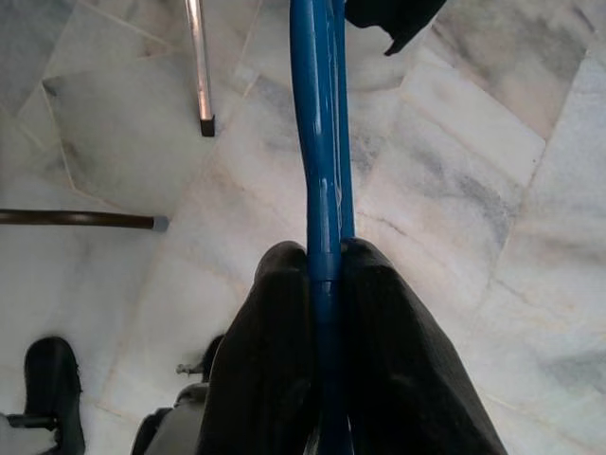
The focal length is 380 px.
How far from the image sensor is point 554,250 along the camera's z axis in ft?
2.38

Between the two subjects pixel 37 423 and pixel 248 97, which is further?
pixel 248 97

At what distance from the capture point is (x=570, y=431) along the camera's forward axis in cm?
67.4

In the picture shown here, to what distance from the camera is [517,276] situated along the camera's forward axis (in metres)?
0.71

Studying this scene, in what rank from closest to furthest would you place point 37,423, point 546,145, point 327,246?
1. point 327,246
2. point 37,423
3. point 546,145

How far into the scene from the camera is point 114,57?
2.306 feet

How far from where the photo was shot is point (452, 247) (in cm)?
70.7

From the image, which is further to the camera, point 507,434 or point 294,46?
point 507,434

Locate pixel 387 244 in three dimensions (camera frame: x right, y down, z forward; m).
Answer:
(0.149, 0.035, 0.696)

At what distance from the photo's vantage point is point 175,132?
2.258 ft

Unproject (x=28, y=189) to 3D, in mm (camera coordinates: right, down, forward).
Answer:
(-475, -61, 653)

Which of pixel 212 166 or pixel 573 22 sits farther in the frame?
pixel 573 22

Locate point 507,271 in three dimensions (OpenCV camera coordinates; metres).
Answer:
(0.374, 0.087, 0.710)

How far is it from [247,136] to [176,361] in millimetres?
403

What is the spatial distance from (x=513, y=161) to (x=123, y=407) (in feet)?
2.69

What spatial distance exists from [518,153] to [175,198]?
65.9cm

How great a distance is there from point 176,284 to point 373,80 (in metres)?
0.53

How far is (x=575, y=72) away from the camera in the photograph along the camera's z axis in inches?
31.46

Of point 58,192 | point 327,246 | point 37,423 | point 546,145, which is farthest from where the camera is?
point 546,145

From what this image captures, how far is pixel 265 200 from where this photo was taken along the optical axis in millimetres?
681

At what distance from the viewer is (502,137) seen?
75.6 centimetres

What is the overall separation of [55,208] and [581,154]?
3.267 feet

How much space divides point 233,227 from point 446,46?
564 mm
